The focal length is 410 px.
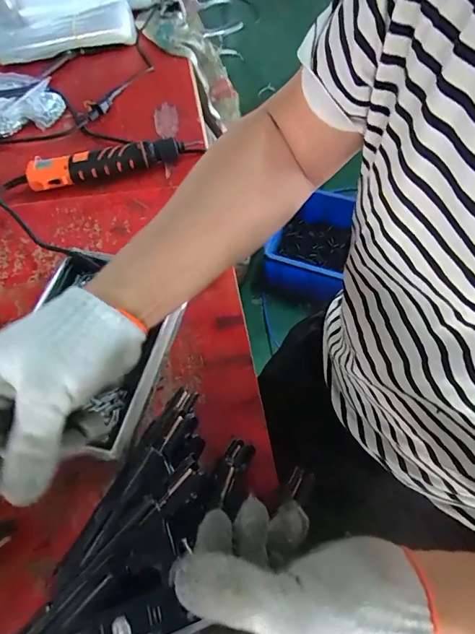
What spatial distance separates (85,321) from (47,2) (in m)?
0.860

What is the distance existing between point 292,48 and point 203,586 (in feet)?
8.657

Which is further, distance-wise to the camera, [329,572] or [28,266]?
[28,266]

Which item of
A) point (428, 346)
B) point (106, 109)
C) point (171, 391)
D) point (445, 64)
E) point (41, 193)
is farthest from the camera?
point (106, 109)

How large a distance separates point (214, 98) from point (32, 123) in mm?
483

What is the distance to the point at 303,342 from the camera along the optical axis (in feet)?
1.774

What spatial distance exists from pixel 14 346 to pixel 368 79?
11.29 inches

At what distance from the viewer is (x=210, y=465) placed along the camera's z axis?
395 mm

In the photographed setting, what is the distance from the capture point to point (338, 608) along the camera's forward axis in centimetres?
19.5

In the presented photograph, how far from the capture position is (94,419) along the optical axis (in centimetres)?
28.3

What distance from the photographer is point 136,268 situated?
11.24 inches

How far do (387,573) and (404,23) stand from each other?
0.305m

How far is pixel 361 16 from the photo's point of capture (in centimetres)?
25.8

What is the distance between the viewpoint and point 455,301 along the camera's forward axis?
25.7 cm

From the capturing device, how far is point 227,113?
1.153m

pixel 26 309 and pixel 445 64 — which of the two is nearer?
pixel 445 64

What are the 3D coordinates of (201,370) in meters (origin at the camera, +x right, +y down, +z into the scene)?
(-0.040, 0.060, 0.462)

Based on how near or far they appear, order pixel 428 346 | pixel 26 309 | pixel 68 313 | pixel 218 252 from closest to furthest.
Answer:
pixel 68 313 → pixel 428 346 → pixel 218 252 → pixel 26 309

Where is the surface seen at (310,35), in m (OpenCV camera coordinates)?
(0.055, -0.213, 0.309)

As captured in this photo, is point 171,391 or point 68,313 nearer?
point 68,313

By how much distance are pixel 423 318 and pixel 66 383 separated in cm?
24.5

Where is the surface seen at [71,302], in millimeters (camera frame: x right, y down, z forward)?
(-107, -10, 263)

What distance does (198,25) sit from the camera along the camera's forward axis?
3.497ft
